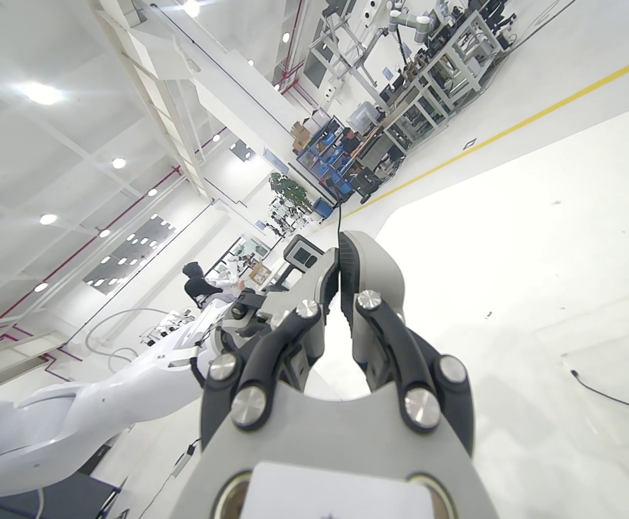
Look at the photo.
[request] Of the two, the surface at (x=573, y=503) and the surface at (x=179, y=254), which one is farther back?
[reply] The surface at (x=179, y=254)
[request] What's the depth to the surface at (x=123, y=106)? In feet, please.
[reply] 15.2 ft
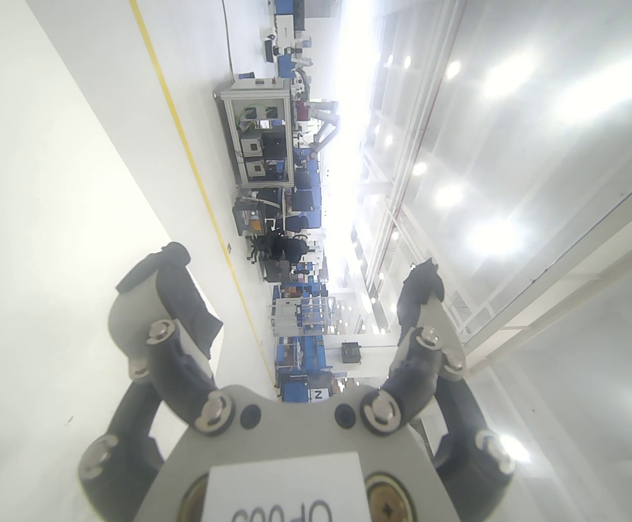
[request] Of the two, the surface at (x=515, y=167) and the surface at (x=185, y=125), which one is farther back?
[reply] The surface at (x=515, y=167)
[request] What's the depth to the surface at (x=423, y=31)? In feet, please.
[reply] 17.6 ft
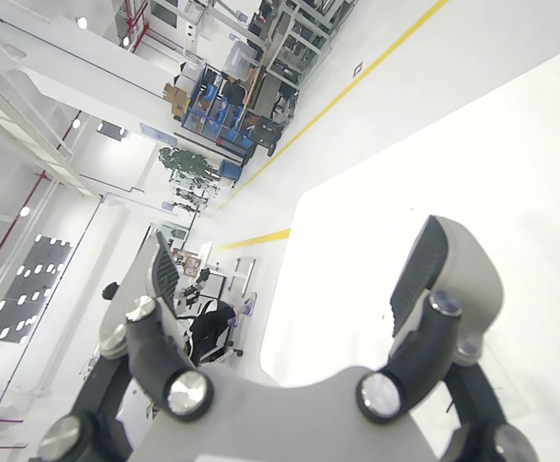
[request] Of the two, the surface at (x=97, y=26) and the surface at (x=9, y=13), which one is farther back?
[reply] The surface at (x=97, y=26)
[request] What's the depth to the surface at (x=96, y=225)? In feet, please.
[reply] 20.9 ft
